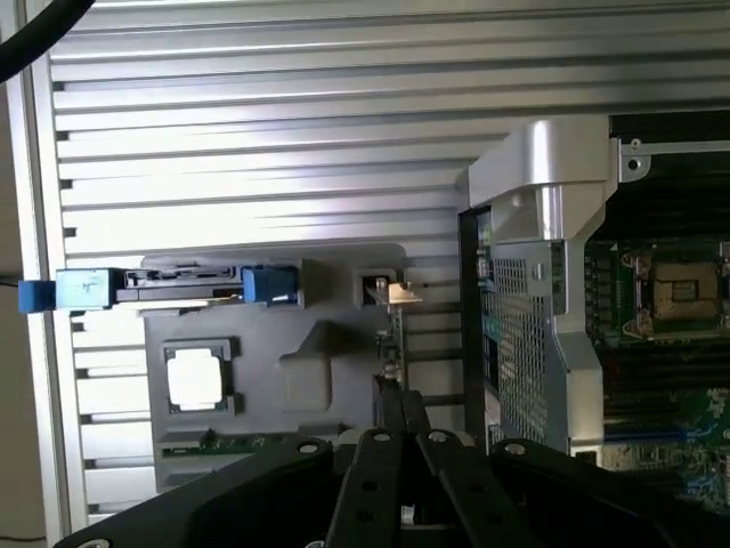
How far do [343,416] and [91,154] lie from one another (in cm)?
30.4

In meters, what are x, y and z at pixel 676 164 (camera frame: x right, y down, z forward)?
(0.149, -0.054, 0.212)

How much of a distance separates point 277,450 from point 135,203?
0.338 m

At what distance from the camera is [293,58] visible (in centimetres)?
37.0

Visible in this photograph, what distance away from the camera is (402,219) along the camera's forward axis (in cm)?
37.8

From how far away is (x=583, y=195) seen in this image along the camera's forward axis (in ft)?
0.692

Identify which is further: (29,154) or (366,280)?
(29,154)

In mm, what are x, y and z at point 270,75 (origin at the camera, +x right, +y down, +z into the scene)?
(-78, -169, 371)

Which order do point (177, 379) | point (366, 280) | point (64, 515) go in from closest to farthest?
point (366, 280), point (177, 379), point (64, 515)

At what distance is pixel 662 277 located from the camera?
0.361m

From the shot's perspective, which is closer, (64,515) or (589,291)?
(589,291)

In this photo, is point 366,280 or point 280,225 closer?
point 366,280

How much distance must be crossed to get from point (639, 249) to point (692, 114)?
17.7 cm

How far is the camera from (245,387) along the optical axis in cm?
37.3

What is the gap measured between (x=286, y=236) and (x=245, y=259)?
0.128ft

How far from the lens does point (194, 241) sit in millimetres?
375

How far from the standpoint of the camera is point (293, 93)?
37.2 cm

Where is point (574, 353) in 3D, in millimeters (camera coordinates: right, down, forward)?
(102, 36, 218)

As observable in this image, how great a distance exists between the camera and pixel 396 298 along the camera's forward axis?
0.251 metres

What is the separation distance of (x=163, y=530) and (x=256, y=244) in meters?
0.316

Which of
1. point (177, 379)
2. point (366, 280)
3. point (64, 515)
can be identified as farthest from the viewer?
point (64, 515)

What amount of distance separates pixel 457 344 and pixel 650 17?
316 mm

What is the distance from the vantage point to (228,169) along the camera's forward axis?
37.3cm
